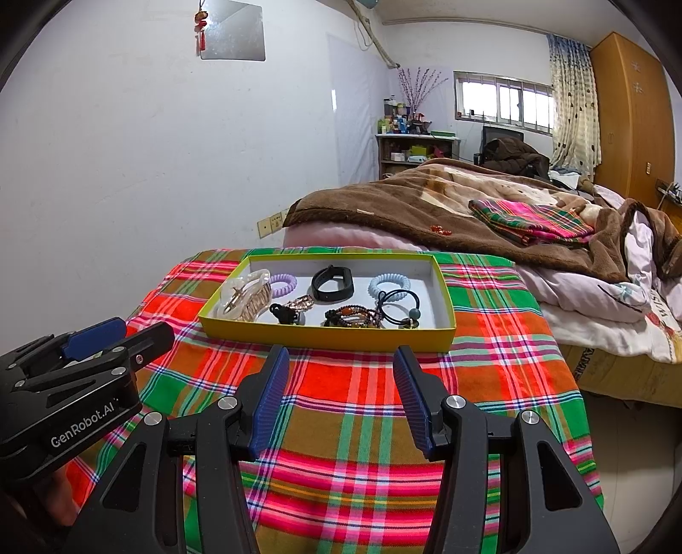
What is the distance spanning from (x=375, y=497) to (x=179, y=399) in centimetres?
20.1

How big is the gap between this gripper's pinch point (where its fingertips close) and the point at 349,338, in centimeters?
11.7

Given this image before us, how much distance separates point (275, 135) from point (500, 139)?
1.848 m

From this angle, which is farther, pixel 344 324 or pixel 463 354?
pixel 344 324

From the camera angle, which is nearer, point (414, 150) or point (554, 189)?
point (554, 189)

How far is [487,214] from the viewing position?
2.151 feet

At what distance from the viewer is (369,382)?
225 mm

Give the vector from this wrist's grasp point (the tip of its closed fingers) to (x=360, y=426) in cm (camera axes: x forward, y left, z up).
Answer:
(5.8, -1.6, -7.6)

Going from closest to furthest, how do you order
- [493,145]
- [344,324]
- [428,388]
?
1. [428,388]
2. [344,324]
3. [493,145]

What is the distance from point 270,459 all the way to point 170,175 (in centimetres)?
105.6

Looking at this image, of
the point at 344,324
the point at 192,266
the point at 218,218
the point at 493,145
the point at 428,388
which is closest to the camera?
the point at 428,388

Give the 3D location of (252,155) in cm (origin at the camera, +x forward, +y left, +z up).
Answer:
(113.1, 42.6, 64.5)

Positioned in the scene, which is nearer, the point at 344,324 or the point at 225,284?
the point at 344,324

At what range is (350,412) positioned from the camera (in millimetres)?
199

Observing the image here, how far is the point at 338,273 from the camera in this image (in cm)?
37.2

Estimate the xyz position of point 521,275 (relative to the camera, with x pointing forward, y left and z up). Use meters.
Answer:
(0.448, -0.378, 0.021)

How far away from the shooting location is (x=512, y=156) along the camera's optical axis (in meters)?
1.670

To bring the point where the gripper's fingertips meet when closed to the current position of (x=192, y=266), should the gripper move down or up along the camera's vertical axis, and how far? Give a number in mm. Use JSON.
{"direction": "up", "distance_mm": 73}

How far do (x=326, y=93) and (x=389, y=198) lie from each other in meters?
1.336

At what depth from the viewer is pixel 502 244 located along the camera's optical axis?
0.499m

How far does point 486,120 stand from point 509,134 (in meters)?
0.279

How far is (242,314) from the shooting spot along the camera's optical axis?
10.84 inches

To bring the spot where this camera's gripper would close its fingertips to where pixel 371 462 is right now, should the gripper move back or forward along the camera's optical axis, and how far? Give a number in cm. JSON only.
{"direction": "forward", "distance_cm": 3.1}

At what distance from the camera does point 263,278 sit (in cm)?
30.6

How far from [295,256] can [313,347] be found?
167 mm

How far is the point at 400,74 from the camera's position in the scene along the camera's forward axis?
78.24 inches

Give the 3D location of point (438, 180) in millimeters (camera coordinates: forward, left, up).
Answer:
(895, -378, 405)
